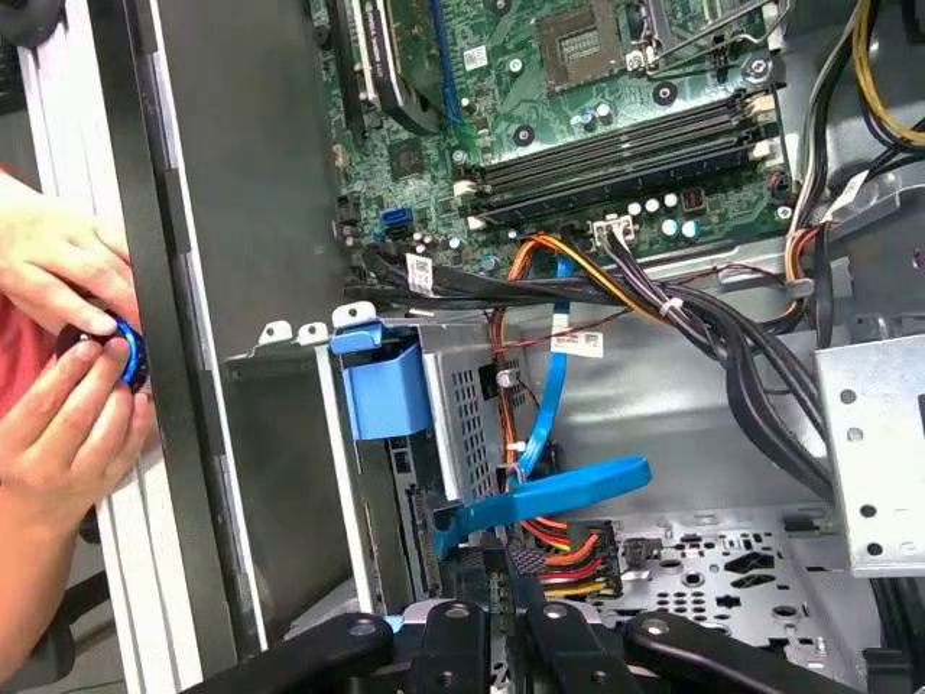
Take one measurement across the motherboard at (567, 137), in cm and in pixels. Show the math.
Physical size ≈ 24.8 cm
Opposite edges: (333, 137), (778, 137)
Size in the image = 778 - 333 = 445 px
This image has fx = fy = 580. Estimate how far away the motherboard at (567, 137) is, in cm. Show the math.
Distance = focal length · physical size / size in the image = 580 · 24.8 / 445 = 32.3 cm
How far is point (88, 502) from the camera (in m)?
0.447
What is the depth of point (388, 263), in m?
0.286
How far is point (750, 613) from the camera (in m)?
0.217
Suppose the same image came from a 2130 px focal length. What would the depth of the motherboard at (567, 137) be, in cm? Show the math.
Distance = focal length · physical size / size in the image = 2130 · 24.8 / 445 = 118.7 cm
